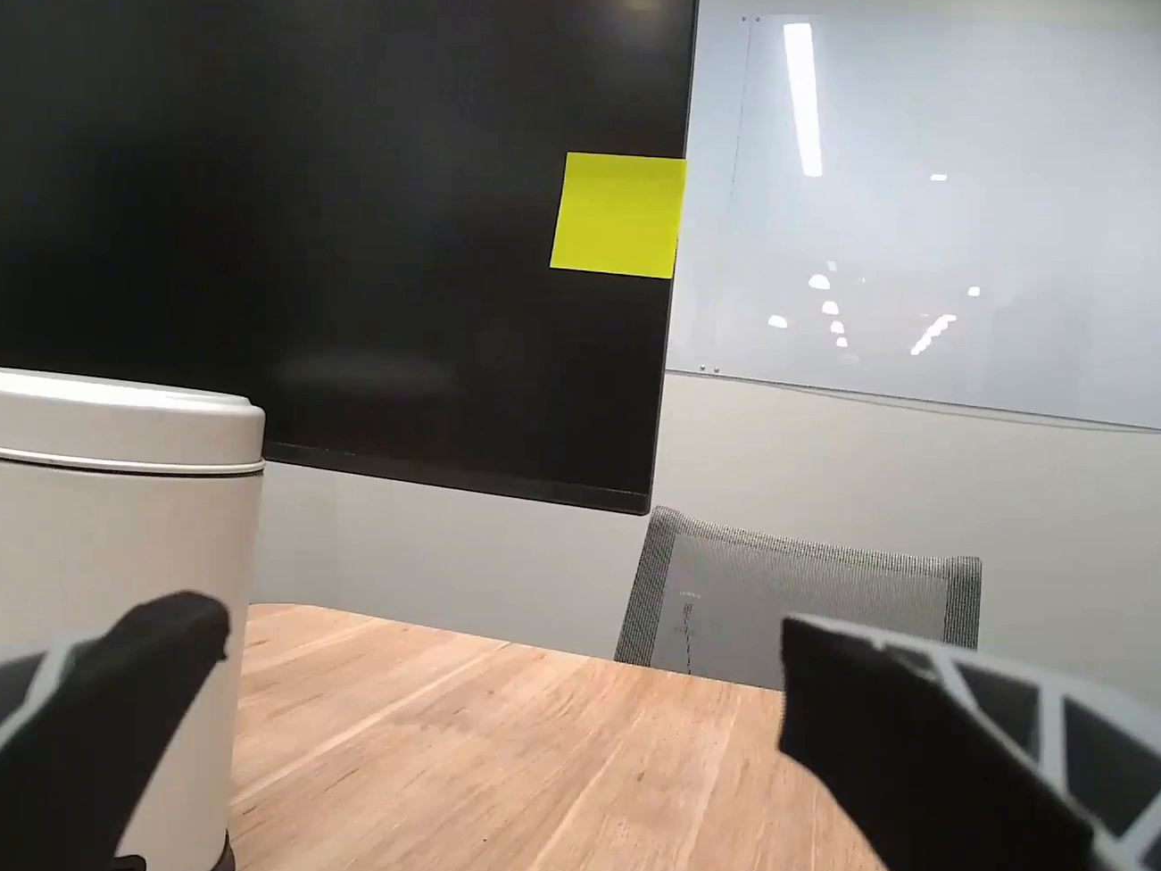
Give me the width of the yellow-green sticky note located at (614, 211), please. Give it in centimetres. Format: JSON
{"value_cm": 7.6}
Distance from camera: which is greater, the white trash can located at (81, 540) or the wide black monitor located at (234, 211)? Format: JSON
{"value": "wide black monitor"}
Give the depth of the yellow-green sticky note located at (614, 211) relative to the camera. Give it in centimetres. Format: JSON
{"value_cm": 53.7}
